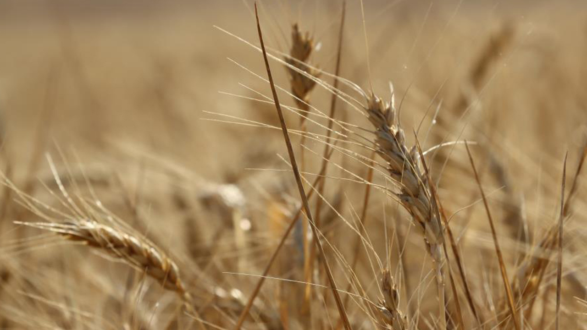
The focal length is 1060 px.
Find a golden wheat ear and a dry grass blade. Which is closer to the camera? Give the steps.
Golden wheat ear: at (122, 250), depth ≈ 56.1 cm
Dry grass blade: at (301, 186), depth ≈ 47.6 cm
Comparison: 47.6 < 56.1
Answer: dry grass blade
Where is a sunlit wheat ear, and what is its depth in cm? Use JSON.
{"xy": [410, 185], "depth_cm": 45.8}
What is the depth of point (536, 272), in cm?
56.8
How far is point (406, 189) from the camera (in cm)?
45.9
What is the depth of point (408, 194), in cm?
46.0
